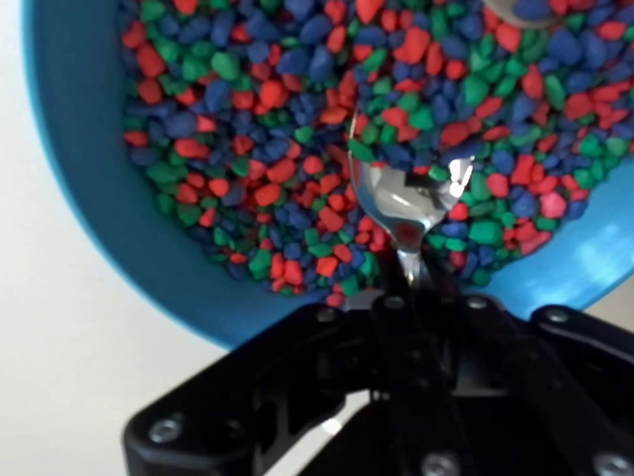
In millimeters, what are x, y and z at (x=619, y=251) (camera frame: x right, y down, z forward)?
(93, 4, 148)

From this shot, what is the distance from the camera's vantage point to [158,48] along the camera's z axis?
120 millimetres

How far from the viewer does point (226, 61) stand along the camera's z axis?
12.5cm

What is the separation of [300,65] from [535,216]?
93 mm

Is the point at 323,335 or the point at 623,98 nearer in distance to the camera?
the point at 323,335

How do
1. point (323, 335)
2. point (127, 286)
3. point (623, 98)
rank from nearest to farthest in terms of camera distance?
point (323, 335) → point (623, 98) → point (127, 286)

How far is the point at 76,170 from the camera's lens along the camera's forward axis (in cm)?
11.6

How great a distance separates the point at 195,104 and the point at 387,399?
90 millimetres

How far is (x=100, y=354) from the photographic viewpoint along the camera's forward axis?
0.239 m

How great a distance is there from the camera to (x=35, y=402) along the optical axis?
25.4 centimetres

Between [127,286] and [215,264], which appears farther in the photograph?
[127,286]

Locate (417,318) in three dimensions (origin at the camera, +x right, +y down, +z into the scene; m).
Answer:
(0.025, 0.020, 0.122)

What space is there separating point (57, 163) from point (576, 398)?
11.7 cm

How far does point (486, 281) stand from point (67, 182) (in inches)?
5.38

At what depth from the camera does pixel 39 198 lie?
189mm

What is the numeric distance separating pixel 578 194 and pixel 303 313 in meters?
0.100

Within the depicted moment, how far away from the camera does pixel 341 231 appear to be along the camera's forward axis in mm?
164

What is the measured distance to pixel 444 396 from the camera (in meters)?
0.086

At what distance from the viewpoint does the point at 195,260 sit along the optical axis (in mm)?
152

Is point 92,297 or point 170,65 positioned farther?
point 92,297

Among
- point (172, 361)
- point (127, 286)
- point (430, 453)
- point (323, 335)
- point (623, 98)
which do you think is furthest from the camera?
point (172, 361)

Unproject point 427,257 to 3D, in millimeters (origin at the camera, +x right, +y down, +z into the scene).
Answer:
(37, 6, 161)

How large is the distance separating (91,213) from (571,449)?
11.3cm
